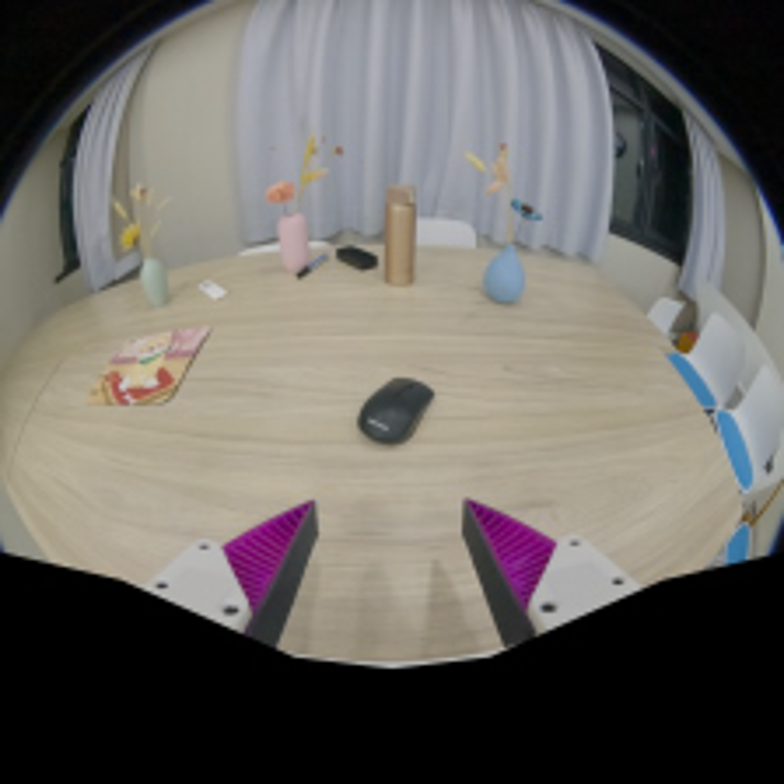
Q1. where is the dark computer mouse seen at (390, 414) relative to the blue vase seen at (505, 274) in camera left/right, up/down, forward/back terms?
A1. Left: 22.3 cm, down: 25.2 cm, back: 21.0 cm.

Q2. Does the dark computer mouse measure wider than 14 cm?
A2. No.

